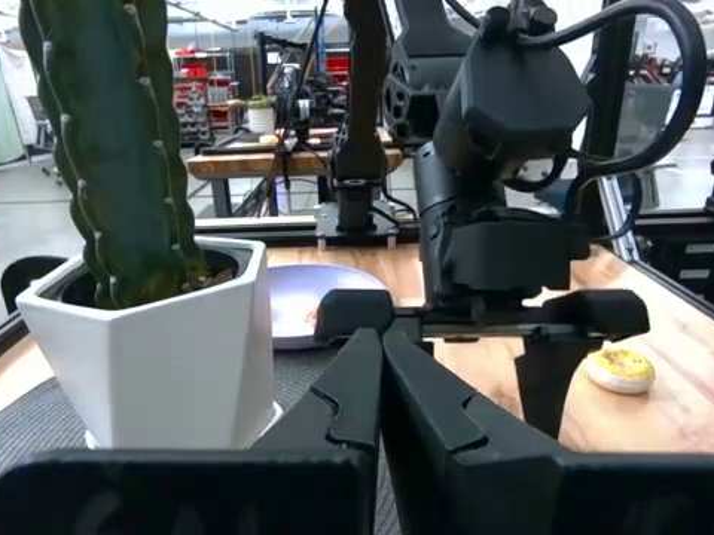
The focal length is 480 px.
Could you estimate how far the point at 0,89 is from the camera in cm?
388.3

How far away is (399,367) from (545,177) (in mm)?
224

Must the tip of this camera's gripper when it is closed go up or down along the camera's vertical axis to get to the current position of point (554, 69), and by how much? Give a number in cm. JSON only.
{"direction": "up", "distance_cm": 11.7}

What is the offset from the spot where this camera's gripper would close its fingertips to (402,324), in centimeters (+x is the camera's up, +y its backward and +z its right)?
(-1.1, -15.1, 1.8)

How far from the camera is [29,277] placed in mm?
546

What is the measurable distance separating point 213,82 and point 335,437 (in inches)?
161.43

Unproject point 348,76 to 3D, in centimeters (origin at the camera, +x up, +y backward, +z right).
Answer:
(23.9, -60.3, -1.1)

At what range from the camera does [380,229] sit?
74.6 cm

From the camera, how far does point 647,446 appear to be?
32.8cm

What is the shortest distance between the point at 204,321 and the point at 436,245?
137 millimetres

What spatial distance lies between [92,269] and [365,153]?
0.49 meters

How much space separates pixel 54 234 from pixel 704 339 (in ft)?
12.13

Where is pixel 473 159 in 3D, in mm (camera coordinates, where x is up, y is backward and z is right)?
(58, -264, 63)

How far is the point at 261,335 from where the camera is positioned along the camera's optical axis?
11.70 inches

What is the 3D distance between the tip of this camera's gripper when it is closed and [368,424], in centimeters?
4.6

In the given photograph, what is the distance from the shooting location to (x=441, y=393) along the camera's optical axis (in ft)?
0.24

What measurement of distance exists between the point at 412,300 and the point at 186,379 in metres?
0.34

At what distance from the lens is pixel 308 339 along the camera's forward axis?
1.453 feet

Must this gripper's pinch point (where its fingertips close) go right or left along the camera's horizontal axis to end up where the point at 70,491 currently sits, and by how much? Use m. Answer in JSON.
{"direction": "left", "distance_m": 0.027}

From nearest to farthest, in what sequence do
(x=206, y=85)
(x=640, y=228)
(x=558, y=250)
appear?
(x=558, y=250), (x=640, y=228), (x=206, y=85)

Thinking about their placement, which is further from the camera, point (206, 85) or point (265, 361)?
point (206, 85)

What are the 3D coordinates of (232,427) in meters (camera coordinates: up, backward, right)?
(-0.097, -0.288, -0.075)

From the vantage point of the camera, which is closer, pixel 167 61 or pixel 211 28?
pixel 167 61

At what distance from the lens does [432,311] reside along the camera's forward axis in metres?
0.28

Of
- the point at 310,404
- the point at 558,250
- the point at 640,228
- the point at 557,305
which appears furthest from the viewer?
the point at 640,228

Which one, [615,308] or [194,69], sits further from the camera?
[194,69]

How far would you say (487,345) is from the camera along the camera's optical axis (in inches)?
17.71
